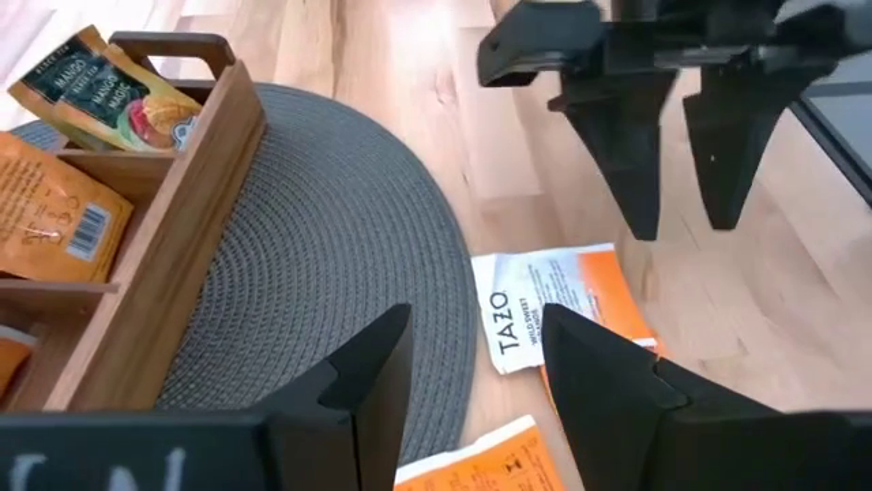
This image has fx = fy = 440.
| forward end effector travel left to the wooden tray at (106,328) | 5 centimeters |
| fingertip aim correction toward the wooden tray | 14 centimeters left; 3 centimeters down |
